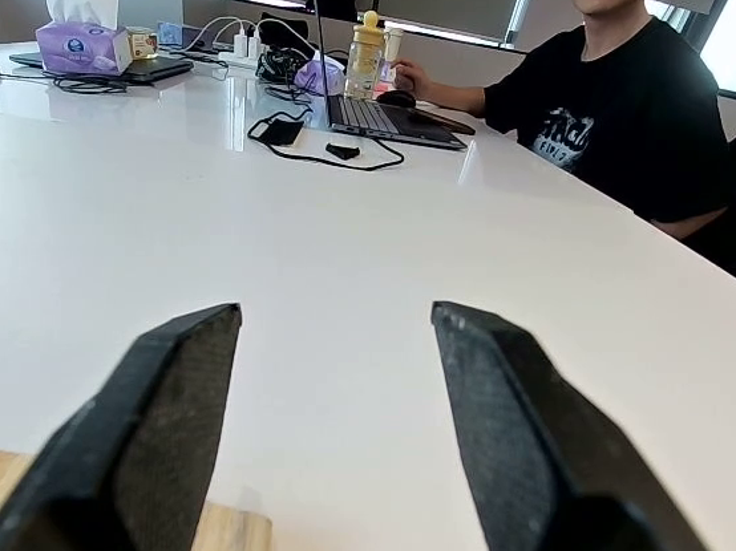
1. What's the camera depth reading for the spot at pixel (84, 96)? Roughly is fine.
roughly 57 cm
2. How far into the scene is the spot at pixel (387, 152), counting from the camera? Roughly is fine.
roughly 61 cm
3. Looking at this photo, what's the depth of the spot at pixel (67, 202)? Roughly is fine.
roughly 29 cm
